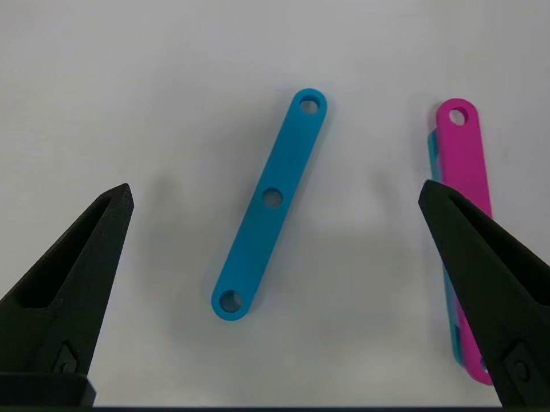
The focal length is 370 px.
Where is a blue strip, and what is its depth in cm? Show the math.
Position in the image: (236, 288)
Edge pixels: (223, 319), (316, 90)
Apparent size = √((316 − 223)² + (319 − 90)²) = 247 px
Actual size ≈ 11.8 cm
Distance from the camera = focal length × actual size / apparent size = 370 × 11.8 / 247 = 17.7 cm
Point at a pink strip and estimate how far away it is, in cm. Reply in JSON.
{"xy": [458, 138], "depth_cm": 17.8}
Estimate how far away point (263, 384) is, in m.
0.167
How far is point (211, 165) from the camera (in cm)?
18.5
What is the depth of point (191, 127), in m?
0.189
